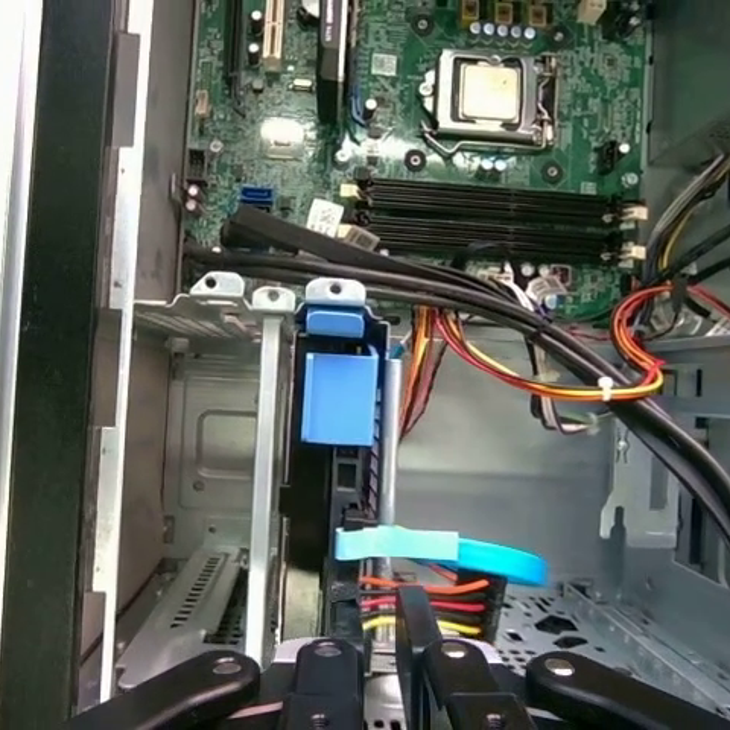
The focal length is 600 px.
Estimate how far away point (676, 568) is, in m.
0.283
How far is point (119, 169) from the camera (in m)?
0.163
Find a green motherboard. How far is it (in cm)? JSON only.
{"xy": [257, 136], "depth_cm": 31.7}
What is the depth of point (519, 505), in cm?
33.9
